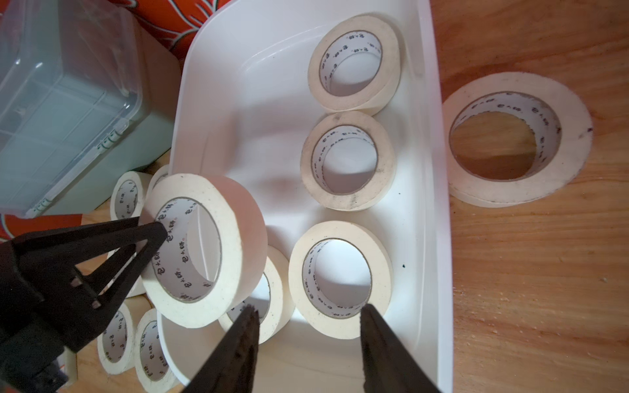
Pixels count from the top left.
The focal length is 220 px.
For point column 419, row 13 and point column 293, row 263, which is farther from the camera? Point column 293, row 263
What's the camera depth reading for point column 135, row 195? 46.7 centimetres
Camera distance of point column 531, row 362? 19.8 centimetres
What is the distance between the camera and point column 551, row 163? 18.5 centimetres
